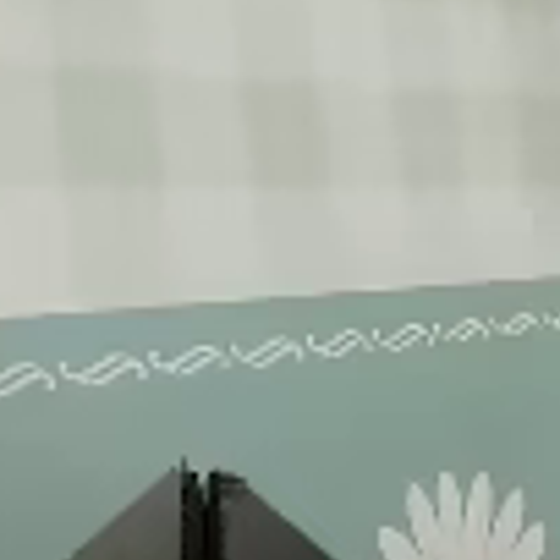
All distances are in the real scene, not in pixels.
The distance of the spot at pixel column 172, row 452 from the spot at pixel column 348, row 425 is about 8cm.
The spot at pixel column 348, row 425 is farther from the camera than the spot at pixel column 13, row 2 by 7cm.
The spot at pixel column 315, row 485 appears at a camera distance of 46cm.
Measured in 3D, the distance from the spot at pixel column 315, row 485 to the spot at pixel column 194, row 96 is 14cm.
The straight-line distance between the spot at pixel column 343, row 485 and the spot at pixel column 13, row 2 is 20cm.
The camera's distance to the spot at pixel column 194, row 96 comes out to 45cm.
